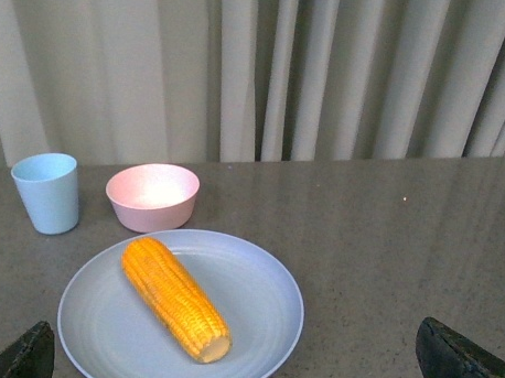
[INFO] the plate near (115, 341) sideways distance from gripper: left: 8 centimetres
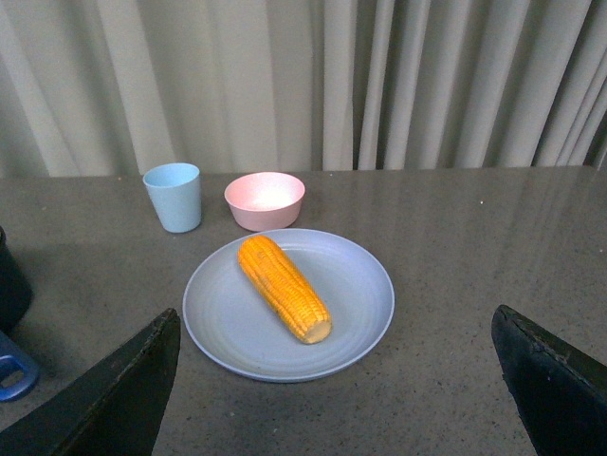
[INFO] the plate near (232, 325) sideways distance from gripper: left: 8 centimetres
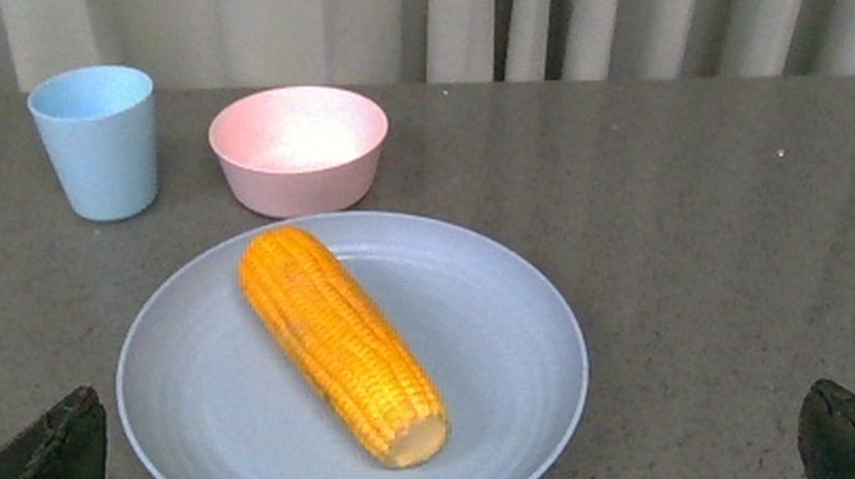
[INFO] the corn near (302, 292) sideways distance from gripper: left: 5 centimetres
